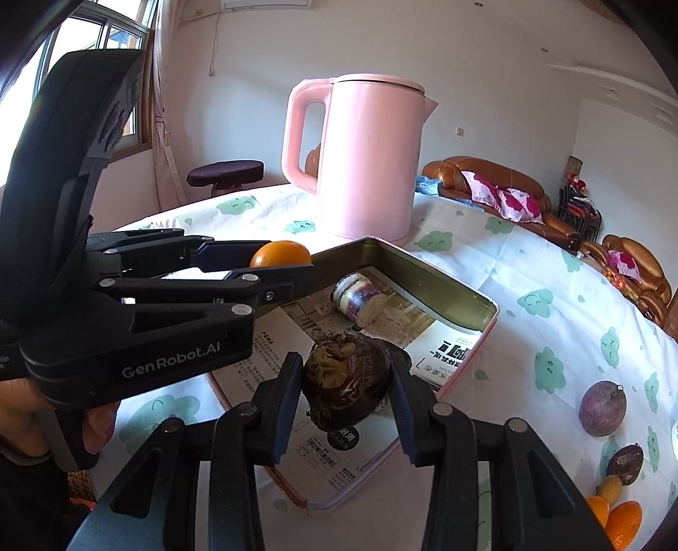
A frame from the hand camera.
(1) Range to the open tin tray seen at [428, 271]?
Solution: 23.2 centimetres
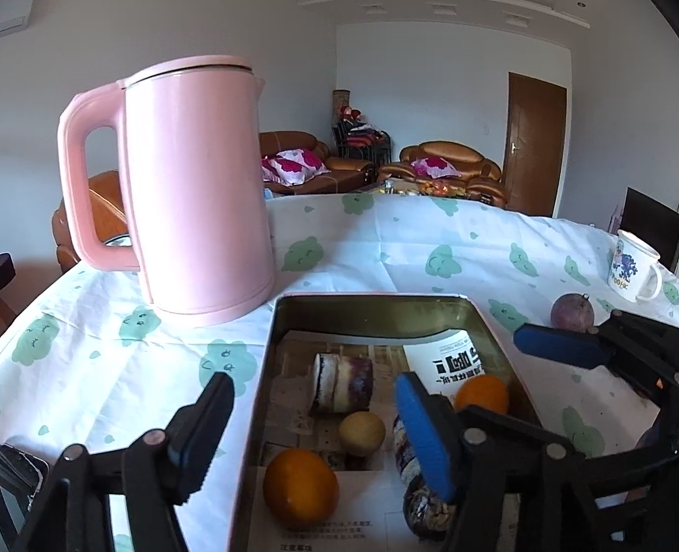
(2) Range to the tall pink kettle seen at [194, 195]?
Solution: 20.6 centimetres
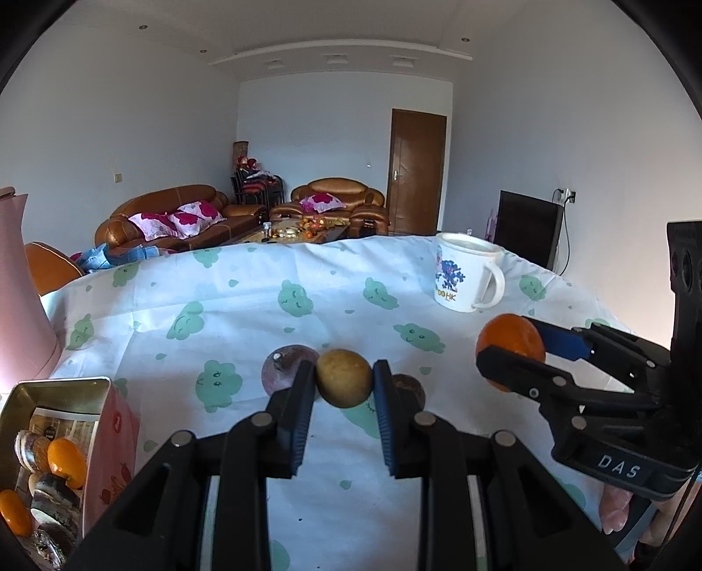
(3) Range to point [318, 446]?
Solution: 17.1 centimetres
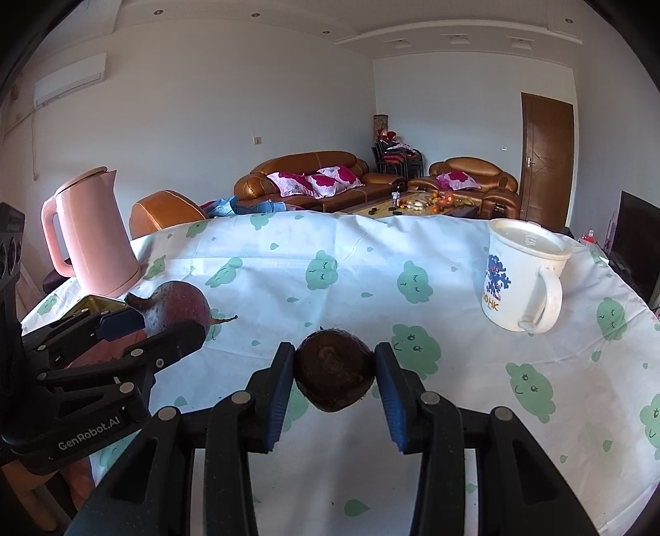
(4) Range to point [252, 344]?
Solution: 23.1 centimetres
